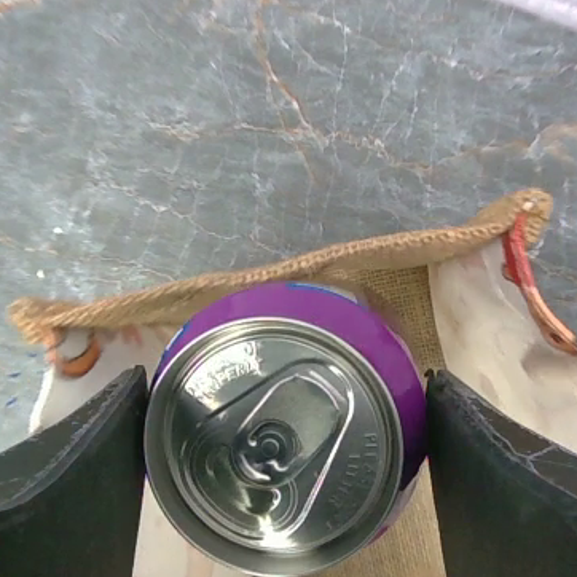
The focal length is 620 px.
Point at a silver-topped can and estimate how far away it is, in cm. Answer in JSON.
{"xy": [286, 418], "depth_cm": 12.7}
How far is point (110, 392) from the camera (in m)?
0.125
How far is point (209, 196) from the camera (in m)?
0.313
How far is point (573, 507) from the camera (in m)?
0.073
